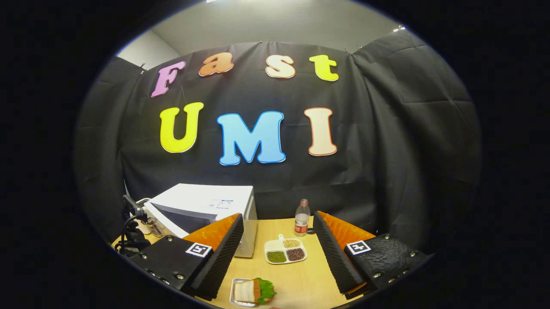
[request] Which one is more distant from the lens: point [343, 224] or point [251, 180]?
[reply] point [251, 180]
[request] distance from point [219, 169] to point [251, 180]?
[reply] 0.180 m
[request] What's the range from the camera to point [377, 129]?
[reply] 0.658 m
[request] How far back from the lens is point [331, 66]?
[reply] 0.711 m
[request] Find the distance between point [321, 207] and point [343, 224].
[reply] 0.714 m
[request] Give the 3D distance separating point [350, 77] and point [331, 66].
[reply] 0.161 m
